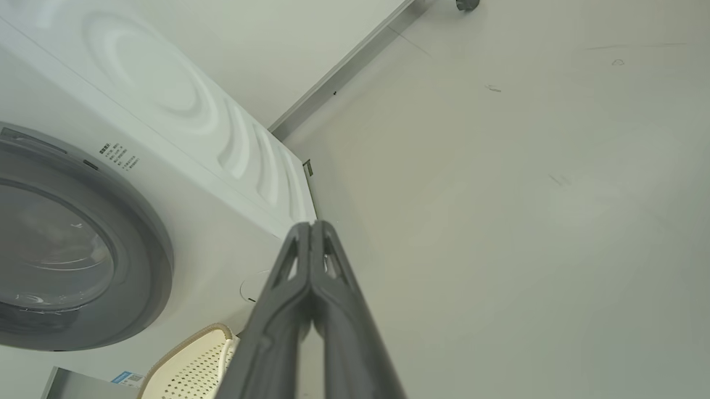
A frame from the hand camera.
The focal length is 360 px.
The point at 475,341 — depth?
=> 19.1 inches.
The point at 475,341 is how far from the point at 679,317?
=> 8.1 inches.
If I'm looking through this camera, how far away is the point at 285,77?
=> 41.7 inches.
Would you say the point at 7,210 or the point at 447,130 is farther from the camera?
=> The point at 447,130.
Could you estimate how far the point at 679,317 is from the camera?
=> 14.9 inches.
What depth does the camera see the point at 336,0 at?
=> 38.8 inches.
